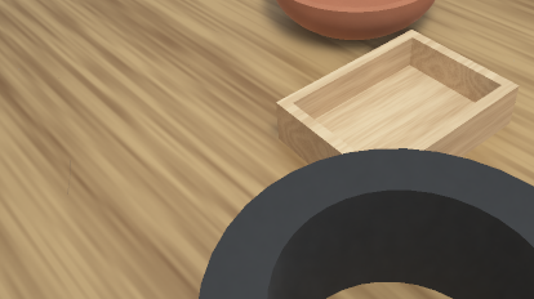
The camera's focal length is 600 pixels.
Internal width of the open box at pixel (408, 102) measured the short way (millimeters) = 51
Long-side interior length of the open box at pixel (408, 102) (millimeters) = 75
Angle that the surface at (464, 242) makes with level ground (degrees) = 90
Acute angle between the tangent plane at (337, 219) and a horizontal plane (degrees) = 90
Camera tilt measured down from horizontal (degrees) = 44
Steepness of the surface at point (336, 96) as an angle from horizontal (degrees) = 90
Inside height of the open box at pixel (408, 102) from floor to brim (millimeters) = 17
